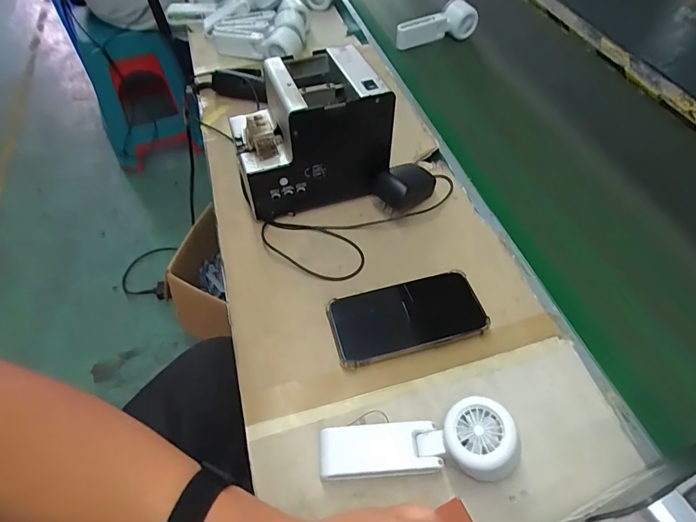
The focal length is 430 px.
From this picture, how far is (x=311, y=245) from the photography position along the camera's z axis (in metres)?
0.530

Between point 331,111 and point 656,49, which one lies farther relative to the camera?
point 656,49

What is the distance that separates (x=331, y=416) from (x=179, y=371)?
264mm

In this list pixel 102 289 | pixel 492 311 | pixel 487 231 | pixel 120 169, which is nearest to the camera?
pixel 492 311

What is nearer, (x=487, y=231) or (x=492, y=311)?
(x=492, y=311)

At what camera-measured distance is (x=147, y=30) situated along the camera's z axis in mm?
1646

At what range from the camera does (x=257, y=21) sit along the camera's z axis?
86.6 centimetres

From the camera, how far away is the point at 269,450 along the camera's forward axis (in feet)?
1.260

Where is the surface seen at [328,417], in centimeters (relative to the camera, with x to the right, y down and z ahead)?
(-1.8, 14.7, 40.3)

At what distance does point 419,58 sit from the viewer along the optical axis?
2.889 ft

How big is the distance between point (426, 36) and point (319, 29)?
222mm

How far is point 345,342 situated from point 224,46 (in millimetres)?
685

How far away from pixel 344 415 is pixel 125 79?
6.097 ft

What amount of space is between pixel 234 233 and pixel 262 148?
112mm

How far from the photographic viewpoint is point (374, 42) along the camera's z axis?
2.866ft

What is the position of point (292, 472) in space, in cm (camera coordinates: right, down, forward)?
(-4.8, 18.4, 37.3)

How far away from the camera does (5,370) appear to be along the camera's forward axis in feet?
0.962

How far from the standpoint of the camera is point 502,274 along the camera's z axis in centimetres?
50.4

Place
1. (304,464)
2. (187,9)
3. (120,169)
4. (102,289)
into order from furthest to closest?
(120,169)
(102,289)
(187,9)
(304,464)

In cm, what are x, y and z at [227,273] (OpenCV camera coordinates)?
(-14.1, 1.5, 50.1)

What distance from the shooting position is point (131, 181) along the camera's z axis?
2.145m

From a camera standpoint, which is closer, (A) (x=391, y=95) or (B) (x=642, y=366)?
(A) (x=391, y=95)

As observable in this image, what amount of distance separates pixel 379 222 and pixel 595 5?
96.4 cm
